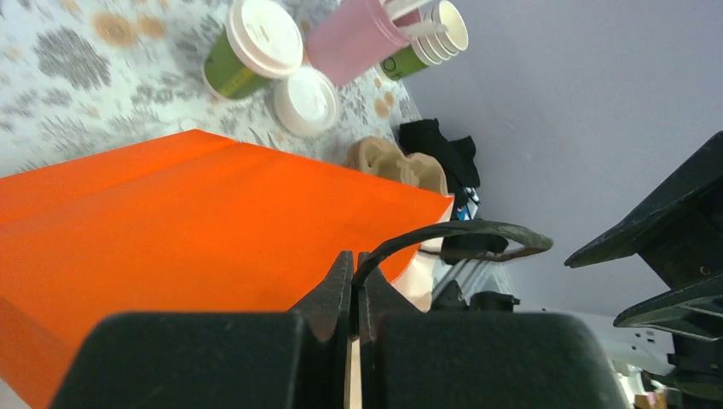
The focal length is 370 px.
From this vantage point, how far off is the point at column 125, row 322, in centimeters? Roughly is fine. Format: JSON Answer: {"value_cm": 3}
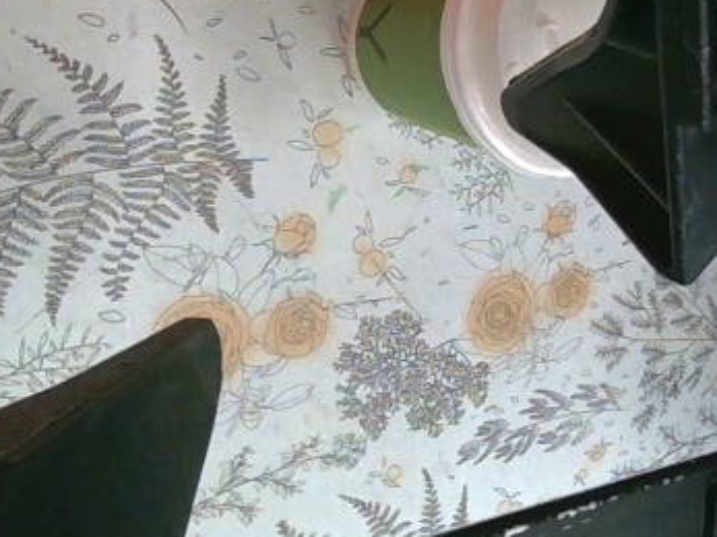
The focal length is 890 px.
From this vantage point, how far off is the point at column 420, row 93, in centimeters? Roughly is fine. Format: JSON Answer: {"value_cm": 33}
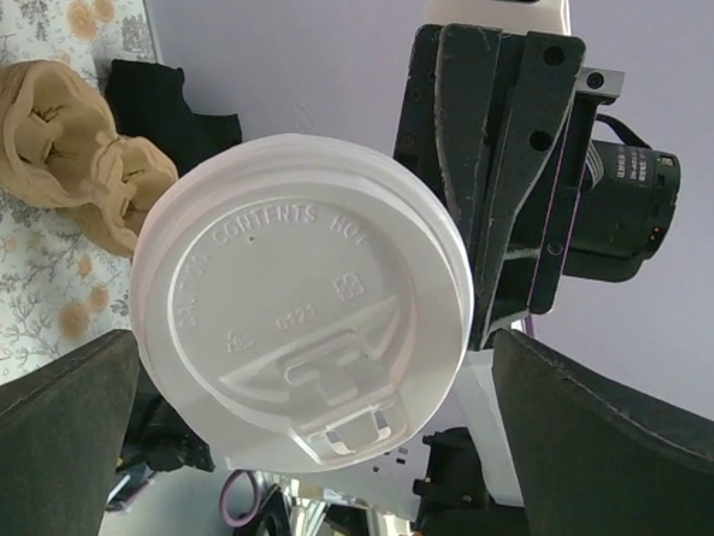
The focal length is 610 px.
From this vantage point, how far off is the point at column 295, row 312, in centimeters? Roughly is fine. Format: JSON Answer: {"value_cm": 14}
